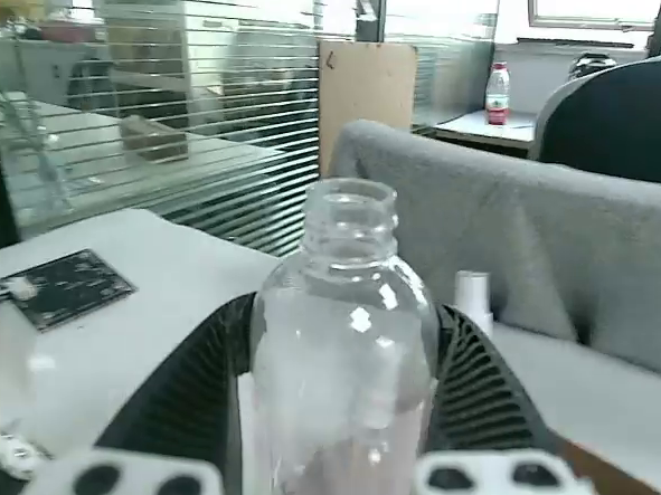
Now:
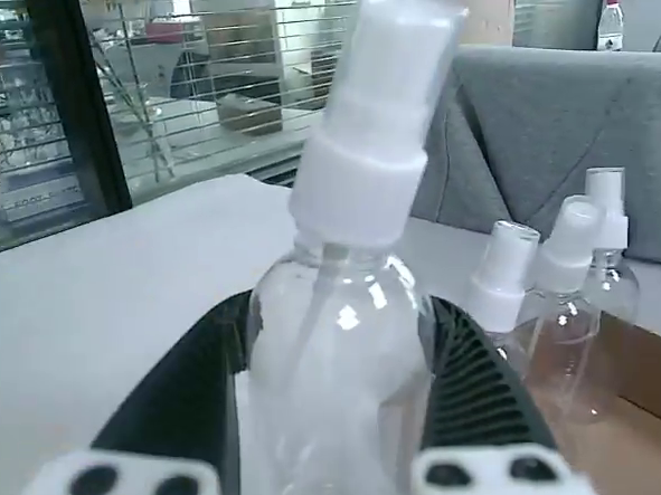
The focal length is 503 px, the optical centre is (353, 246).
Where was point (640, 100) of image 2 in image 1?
[507, 197]
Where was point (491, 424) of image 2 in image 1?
on the gripper
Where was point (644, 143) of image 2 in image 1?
[510, 233]
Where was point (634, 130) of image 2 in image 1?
[502, 221]
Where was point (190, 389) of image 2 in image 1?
on the gripper
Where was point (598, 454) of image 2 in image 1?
out of view
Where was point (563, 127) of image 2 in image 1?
[446, 210]
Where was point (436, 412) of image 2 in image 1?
on the gripper
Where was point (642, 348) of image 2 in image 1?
hidden
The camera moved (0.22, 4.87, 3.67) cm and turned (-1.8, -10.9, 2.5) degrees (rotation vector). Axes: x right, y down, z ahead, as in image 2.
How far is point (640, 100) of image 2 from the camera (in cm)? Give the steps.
Match in image 1: (507, 197)
Lens distortion: small
Without the rotation = (507, 197) rotated by (1.8, 10.9, -2.5) degrees = (617, 167)
Disparity in y = 167 − 100 = 67 px
Pixels from centre = 167 − 246 = -79 px
Depth = (focal length × move down − pixels from centre × move ahead) / disparity = (503 × 4.87 − (-79) × 3.67) / 67 = (2449.61 − (-289.93)) / 67 = 2739.54 / 67 = 40.9 cm
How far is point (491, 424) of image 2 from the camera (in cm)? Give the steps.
Match in image 1: it moves with the camera, so can't triangulate
Depth ≈ 8.9 cm
